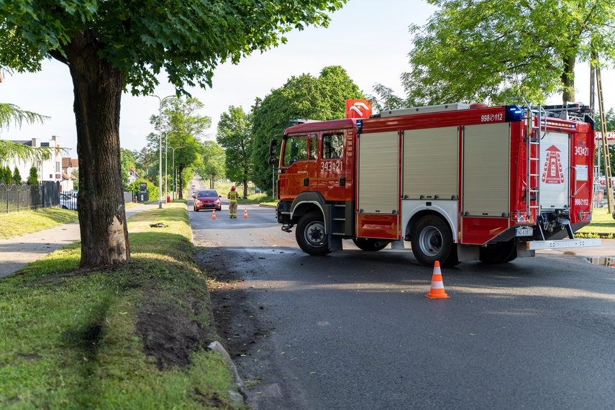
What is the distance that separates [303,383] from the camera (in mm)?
4566

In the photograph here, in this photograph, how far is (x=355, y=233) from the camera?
1195cm

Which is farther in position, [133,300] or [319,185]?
[319,185]

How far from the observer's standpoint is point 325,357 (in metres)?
5.22

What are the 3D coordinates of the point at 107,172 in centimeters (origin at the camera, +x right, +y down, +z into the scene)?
(-313, -51, 830)

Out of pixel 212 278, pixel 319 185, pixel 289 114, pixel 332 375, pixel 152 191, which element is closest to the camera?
pixel 332 375

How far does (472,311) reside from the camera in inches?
275

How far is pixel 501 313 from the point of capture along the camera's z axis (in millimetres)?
6836

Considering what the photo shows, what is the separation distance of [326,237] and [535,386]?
8496 millimetres

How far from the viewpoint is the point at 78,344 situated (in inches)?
183

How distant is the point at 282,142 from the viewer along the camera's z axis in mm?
14117

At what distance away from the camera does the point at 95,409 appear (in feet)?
10.9

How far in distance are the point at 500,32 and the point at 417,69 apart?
365cm

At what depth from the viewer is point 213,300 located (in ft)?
26.1

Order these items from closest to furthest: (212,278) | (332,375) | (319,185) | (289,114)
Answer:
(332,375), (212,278), (319,185), (289,114)

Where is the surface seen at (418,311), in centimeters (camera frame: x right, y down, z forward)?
(148, 142, 708)

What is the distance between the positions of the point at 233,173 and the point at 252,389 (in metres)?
71.2

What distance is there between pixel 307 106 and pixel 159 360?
48.4 metres

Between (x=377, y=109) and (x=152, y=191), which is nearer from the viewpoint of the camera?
(x=377, y=109)

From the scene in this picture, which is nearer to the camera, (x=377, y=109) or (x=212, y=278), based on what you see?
(x=212, y=278)

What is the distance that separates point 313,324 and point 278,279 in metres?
3.31

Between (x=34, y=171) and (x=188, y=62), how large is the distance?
2468cm

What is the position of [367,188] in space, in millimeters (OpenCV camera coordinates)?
(1310, -355, 11641)
